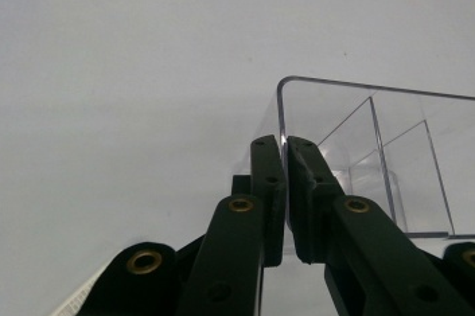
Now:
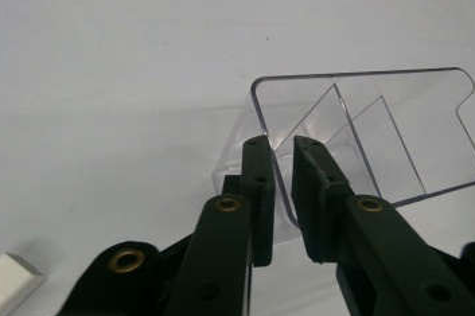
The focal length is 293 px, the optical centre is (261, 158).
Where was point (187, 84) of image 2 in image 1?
[269, 101]
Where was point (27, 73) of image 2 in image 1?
[133, 89]
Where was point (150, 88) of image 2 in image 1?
[235, 104]
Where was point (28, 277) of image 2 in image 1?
hidden
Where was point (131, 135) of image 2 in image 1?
[218, 149]
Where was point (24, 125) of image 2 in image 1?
[131, 137]
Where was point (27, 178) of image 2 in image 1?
[133, 184]
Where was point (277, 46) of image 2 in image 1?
[354, 64]
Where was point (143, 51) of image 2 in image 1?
[229, 69]
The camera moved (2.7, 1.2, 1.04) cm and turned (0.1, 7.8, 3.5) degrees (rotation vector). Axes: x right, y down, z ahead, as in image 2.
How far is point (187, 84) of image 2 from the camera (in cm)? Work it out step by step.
Match in image 1: (269, 101)
Lens distortion: small
With the camera's turn undone = (269, 101) rotated by (-0.1, -7.8, -3.5) degrees = (225, 102)
Shift in x = 225 - 187 = 38 px
Pixels from centre = 225 - 261 = -36 px
Depth = (focal length * move right - pixels from centre * move ahead) / shift = (293 * 2.7 - (-36) * 1.04) / 38 = (791.1 - (-37.44)) / 38 = 828.54 / 38 = 21.8 cm
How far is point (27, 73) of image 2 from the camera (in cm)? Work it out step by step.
Match in image 1: (133, 89)
Lens distortion: small
With the camera's turn undone = (133, 89) rotated by (-0.1, -7.8, -3.5) degrees = (78, 94)
Shift in x = 78 - 27 = 51 px
Pixels from centre = 78 - 261 = -183 px
Depth = (focal length * move right - pixels from centre * move ahead) / shift = (293 * 2.7 - (-183) * 1.04) / 51 = (791.1 - (-190.32)) / 51 = 981.42 / 51 = 19.2 cm
